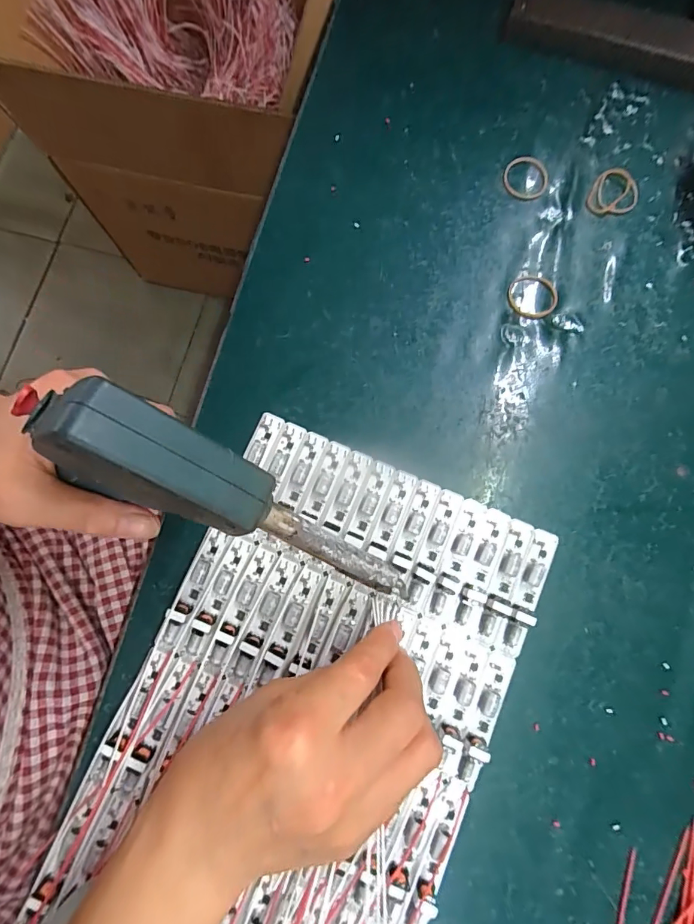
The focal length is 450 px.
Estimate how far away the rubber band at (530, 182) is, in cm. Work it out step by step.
Edges: (502, 178), (548, 178)
Physical size ≈ 3.2 cm
Size in pixels = 548 - 502 = 46 px
Depth = focal length * physical size / size in pixels = 450 * 3.2 / 46 = 31.3 cm
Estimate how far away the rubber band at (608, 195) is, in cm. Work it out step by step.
Edges: (586, 197), (638, 197)
Physical size ≈ 3.5 cm
Size in pixels = 638 - 586 = 52 px
Depth = focal length * physical size / size in pixels = 450 * 3.5 / 52 = 30.3 cm
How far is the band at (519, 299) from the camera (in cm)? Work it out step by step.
Edges: (506, 297), (558, 297)
Physical size ≈ 3.4 cm
Size in pixels = 558 - 506 = 52 px
Depth = focal length * physical size / size in pixels = 450 * 3.4 / 52 = 29.4 cm
